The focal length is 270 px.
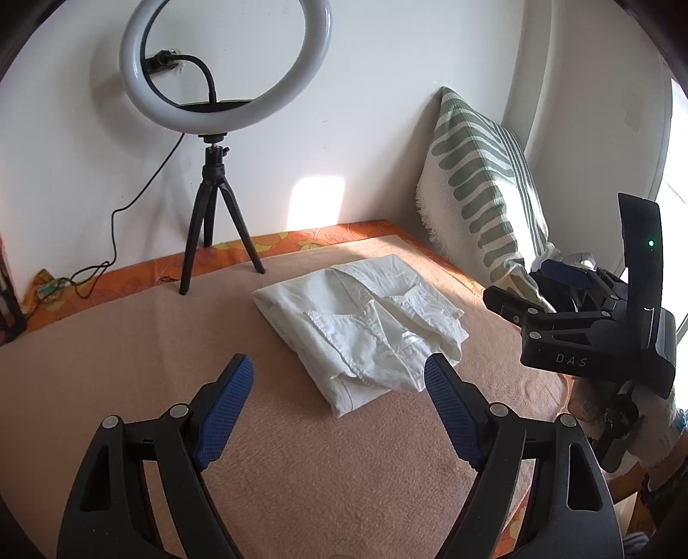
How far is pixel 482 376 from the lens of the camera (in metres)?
0.310

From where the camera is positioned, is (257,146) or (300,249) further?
(300,249)

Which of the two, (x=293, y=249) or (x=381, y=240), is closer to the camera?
(x=293, y=249)

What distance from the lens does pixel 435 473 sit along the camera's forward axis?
0.649 ft

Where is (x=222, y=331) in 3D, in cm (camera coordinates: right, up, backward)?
(-14.3, -5.7, -29.8)

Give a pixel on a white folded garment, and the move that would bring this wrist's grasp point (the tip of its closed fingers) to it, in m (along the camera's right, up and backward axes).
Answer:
(357, 318), offset (0.021, -0.005, -0.179)

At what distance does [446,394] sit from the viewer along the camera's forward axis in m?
0.087

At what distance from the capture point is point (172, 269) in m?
0.365

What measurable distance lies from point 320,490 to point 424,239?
24.99 inches

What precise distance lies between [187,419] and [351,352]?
0.694ft

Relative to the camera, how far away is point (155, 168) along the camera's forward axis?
295 mm

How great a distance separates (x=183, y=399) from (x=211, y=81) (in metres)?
0.346

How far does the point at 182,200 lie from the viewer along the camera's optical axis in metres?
0.357

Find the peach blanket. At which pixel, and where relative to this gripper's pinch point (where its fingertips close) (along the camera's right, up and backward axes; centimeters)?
(129, 365), offset (-24.0, -5.8, -9.0)

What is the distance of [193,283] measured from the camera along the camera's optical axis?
349 mm

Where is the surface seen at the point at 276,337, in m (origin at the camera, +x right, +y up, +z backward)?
(-0.075, -0.063, -0.309)

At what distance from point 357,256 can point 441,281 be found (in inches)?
6.77

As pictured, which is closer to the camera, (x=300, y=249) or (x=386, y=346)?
(x=386, y=346)

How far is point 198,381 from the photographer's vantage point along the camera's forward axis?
0.775 feet
